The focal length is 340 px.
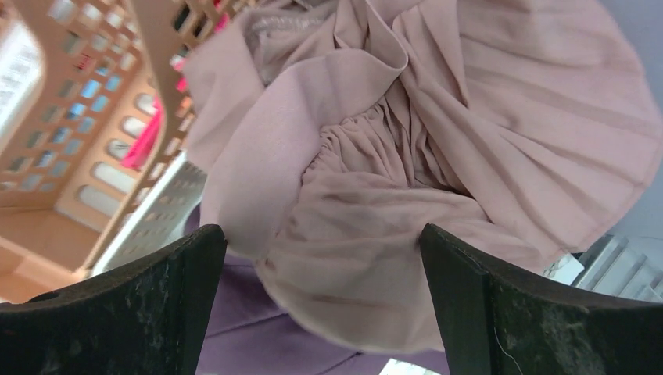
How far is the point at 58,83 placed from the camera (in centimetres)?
23.5

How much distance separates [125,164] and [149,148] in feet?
0.077

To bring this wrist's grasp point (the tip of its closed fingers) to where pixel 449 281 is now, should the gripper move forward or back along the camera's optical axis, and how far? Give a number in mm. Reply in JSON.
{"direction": "back", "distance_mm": 38}

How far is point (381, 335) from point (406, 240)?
45mm

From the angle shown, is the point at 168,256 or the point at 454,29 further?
the point at 454,29

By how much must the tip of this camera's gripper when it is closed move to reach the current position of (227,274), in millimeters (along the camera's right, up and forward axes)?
(-62, -35, 65)

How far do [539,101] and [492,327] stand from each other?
0.151m

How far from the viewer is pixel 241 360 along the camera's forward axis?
7.89 inches

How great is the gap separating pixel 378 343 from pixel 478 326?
0.072 metres

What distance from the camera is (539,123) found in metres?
0.184

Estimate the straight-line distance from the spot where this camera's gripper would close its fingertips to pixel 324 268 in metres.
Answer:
0.017

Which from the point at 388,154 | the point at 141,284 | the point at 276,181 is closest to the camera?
the point at 141,284

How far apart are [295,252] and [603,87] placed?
186mm

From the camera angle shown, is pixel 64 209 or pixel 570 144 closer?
pixel 570 144

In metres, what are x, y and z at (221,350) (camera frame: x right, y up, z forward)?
(-0.066, -0.095, 0.200)

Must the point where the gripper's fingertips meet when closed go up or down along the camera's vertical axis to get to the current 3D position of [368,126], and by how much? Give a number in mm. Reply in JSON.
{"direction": "up", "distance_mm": 50}

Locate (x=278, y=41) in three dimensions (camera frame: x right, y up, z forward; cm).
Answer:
(-2.6, 7.0, 16.0)

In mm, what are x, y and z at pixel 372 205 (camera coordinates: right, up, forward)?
(17, -7, 150)

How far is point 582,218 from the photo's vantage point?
187 millimetres

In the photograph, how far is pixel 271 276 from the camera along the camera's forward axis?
14.5cm

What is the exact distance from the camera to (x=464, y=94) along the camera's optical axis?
17.7 cm

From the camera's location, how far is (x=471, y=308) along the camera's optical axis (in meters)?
0.094

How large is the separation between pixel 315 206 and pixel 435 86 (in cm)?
9.0

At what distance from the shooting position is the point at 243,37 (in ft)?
0.494

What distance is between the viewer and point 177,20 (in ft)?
0.549

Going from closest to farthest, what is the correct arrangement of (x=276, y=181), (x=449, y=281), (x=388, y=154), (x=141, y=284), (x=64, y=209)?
(x=141, y=284), (x=449, y=281), (x=276, y=181), (x=388, y=154), (x=64, y=209)

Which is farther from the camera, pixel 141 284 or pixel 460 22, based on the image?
pixel 460 22
